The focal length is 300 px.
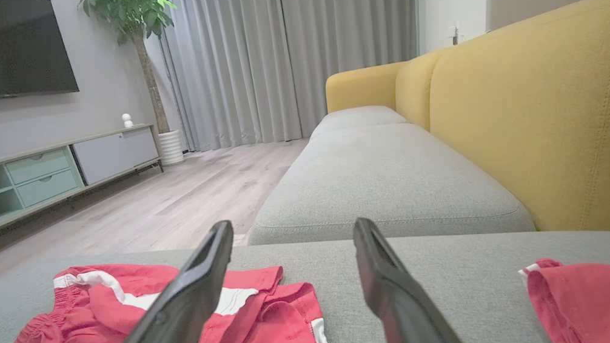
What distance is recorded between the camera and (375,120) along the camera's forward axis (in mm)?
1748

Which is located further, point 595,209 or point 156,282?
point 595,209

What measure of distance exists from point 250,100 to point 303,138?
79.9 cm

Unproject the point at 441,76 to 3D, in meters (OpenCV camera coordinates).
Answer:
(0.551, -0.384, 1.285)

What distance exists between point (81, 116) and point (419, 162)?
2830 mm

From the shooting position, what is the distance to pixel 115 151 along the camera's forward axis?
239.9cm

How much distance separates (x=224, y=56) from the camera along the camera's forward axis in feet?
11.98

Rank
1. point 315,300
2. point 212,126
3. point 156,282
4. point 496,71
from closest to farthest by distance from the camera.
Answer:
point 315,300 → point 156,282 → point 496,71 → point 212,126

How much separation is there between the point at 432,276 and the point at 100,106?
319.9cm

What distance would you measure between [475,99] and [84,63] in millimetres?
3037

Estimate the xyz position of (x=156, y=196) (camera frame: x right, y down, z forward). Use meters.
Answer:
(-1.109, 0.182, 2.172)

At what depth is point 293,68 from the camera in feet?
11.68

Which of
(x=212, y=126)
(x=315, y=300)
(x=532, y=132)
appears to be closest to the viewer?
(x=315, y=300)

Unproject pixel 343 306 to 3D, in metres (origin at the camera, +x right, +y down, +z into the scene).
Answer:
(0.037, 0.130, 0.277)

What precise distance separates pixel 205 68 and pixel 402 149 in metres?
3.36

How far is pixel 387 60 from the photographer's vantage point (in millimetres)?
3387

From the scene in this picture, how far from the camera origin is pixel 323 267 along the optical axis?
35.4 cm

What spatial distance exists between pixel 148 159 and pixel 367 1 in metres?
2.71

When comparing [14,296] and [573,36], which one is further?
[573,36]

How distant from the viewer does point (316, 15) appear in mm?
3386

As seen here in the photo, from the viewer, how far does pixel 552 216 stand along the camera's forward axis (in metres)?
0.53

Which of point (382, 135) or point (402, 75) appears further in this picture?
point (402, 75)

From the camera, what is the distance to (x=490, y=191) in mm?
601
